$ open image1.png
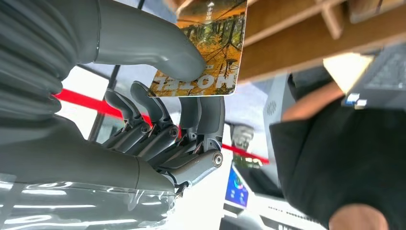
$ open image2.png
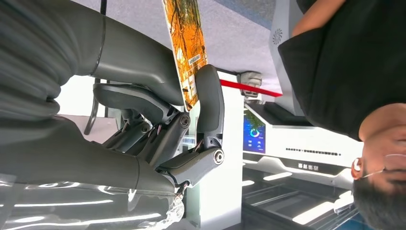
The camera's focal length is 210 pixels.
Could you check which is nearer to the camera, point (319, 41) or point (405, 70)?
Should be point (405, 70).

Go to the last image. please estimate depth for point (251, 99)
It's 158.2 in away.

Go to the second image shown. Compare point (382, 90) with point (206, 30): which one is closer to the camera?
Point (382, 90) is the nearer one.

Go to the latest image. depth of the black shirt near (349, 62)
Depth: 23.0 in.

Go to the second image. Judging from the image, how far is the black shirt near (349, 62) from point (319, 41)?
About 4.6 in, straight-line.

